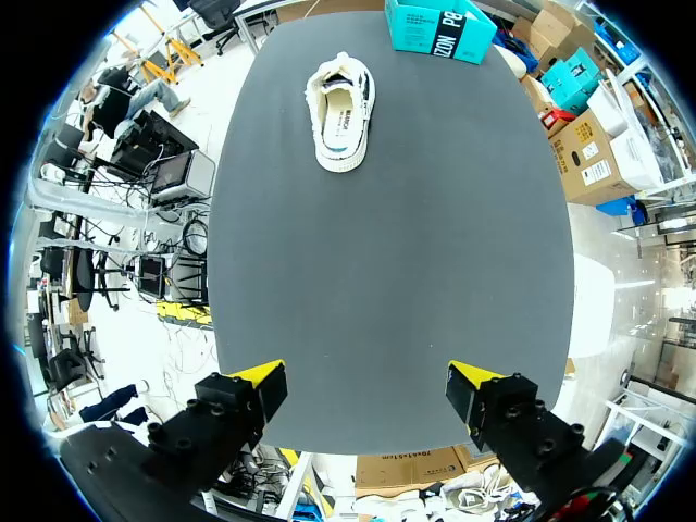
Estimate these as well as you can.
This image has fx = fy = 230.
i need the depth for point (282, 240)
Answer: It's 12.9 inches away.
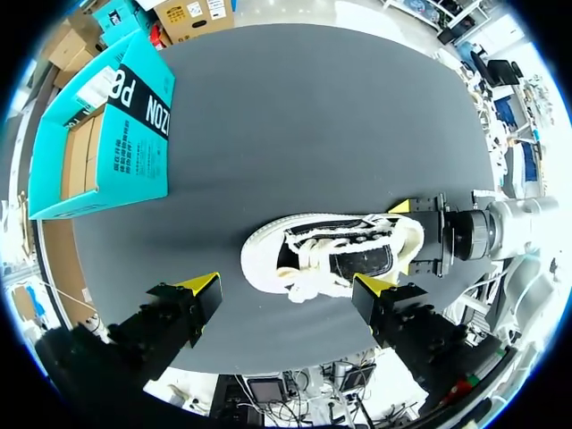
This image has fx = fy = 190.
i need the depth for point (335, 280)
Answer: It's 7.4 inches away.
